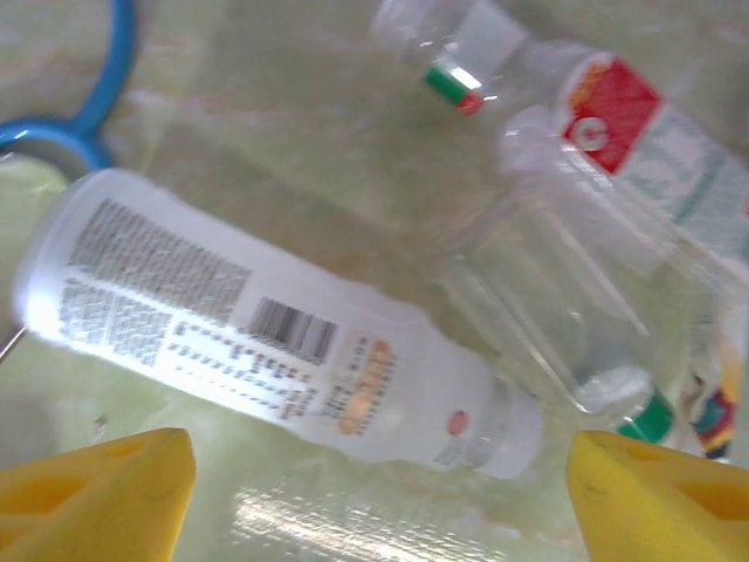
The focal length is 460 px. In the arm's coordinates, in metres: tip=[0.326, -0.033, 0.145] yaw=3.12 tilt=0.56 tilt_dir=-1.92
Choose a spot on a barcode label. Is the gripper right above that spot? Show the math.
Barcode label: pixel (270, 340)
Spot straight below the gripper: (341, 369)
Error right in the image: about -0.024 m
Error up in the image: about 0.010 m
Image right, in the arm's axes = (cos(yaw), sin(yaw)) = (cos(3.12), sin(3.12)) = (-1.000, 0.022)
Image up, in the arm's axes = (-sin(yaw), cos(yaw)) = (-0.022, -1.000)
Move = error right * image right + error up * image up = -0.024 * (-1.000, 0.022) + 0.010 * (-0.022, -1.000) = (0.024, -0.011) m
New position = tip + move = (0.326, -0.033) + (0.024, -0.011) = (0.350, -0.044) m
Length of the move = sqrt(0.024^2 + (-0.011)^2) = 0.026 m
Lined up (within 0.02 m)? 0.026 >= 0.02, so no
